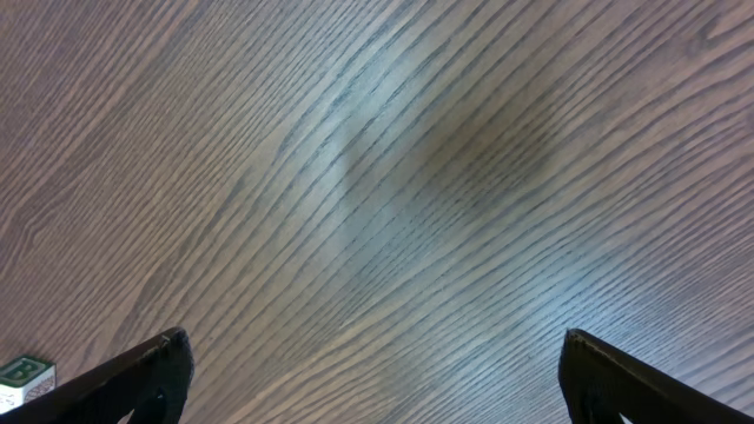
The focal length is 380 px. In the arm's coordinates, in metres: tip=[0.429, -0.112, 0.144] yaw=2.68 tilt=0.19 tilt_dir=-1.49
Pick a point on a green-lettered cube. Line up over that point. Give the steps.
Green-lettered cube: pixel (27, 375)
Going straight down, the gripper lands at: (399, 203)
Gap right in the image ≈ -0.290 m
Gap up in the image ≈ -0.147 m
Image right, in the arm's axes = (cos(yaw), sin(yaw)) = (cos(2.68), sin(2.68)) = (-0.895, 0.445)
Image up, in the arm's axes = (-sin(yaw), cos(yaw)) = (-0.445, -0.895)
Move = gap right × image right + gap up × image up = -0.290 × (-0.895, 0.445) + (-0.147) × (-0.445, -0.895) = (0.325, 0.003) m
Goal = tip + move = (0.429, -0.112) + (0.325, 0.003) = (0.754, -0.109) m
Length of the move = √(0.325² + 0.003²) = 0.325 m
Lined up already (within 0.02 m)? 0.325 ≥ 0.02, so no
